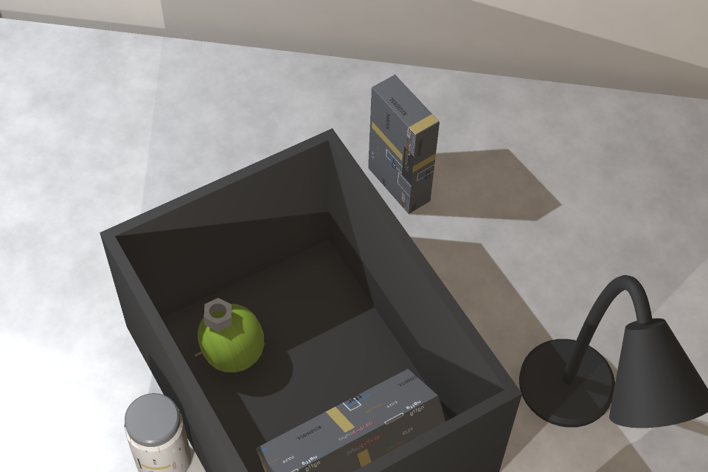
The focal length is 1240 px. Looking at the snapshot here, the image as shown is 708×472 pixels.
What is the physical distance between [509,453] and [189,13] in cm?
80.2

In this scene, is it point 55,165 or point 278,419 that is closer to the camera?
point 278,419

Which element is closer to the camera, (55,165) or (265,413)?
(265,413)

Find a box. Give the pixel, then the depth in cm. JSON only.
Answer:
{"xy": [402, 143], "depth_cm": 157.9}

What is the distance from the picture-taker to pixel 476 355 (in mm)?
1331

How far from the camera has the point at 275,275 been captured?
1620 mm

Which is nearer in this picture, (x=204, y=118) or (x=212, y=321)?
(x=212, y=321)

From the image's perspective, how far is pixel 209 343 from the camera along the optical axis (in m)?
1.487

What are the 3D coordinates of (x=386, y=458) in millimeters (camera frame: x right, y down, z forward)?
(32, 224, 1252)

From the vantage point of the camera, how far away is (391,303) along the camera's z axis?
1521mm

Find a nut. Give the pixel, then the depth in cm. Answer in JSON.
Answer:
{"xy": [214, 307], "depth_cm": 148.6}

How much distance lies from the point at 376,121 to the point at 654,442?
0.531 meters

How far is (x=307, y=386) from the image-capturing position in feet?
5.033

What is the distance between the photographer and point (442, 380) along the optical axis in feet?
4.835

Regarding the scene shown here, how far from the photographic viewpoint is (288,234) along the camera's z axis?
5.211 feet

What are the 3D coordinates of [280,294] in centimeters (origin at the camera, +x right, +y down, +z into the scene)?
(-9.5, 7.6, 160.4)

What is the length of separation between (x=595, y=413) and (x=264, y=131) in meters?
0.605

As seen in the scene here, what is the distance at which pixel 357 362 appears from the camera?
1.553 meters

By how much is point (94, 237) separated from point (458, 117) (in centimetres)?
53.5
